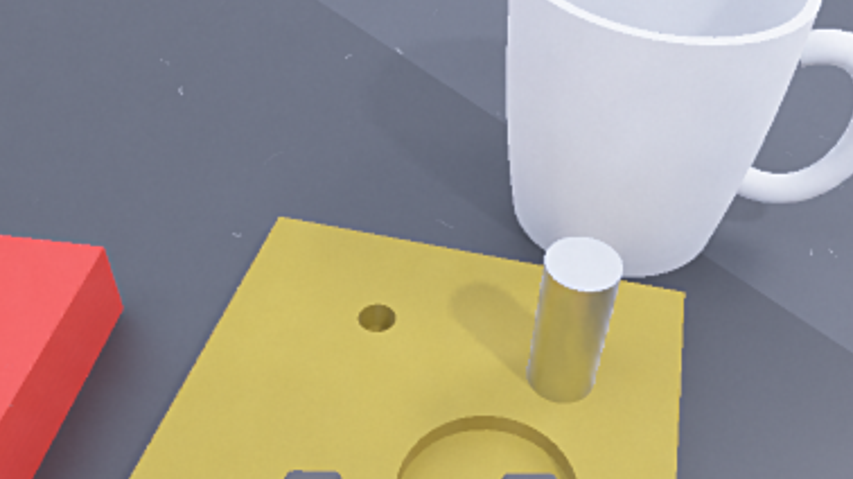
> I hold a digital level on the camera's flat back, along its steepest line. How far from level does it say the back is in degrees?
48
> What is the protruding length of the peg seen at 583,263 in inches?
1.7
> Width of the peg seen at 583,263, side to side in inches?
0.7
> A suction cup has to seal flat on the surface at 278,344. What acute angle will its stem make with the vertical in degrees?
0
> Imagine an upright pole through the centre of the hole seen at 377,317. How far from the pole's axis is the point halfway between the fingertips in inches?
3.8
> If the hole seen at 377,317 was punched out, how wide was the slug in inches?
0.4
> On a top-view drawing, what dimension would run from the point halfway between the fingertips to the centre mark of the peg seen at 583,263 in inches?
3.3
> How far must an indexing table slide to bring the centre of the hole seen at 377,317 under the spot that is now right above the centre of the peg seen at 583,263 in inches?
2.1
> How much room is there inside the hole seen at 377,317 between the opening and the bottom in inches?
0.4
